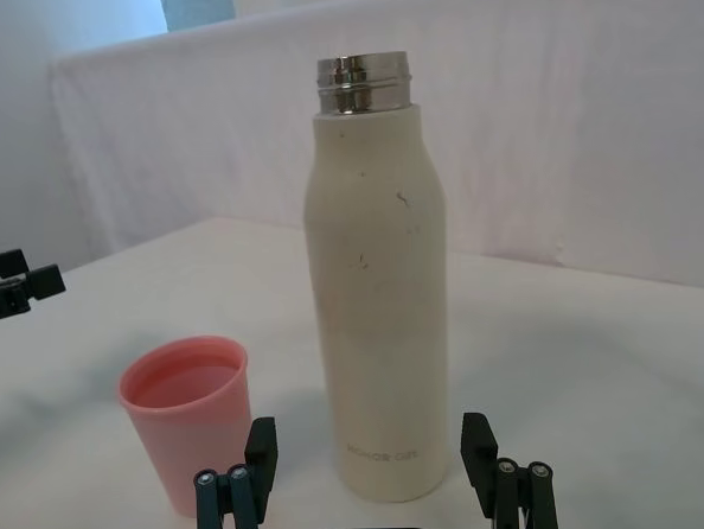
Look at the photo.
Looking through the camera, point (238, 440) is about 246 mm away.
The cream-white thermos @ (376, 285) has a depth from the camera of 202 mm.
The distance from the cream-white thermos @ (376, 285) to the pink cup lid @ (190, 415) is 109 mm.
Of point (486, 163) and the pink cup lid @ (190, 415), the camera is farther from point (486, 163).
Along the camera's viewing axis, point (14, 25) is 861 mm out.
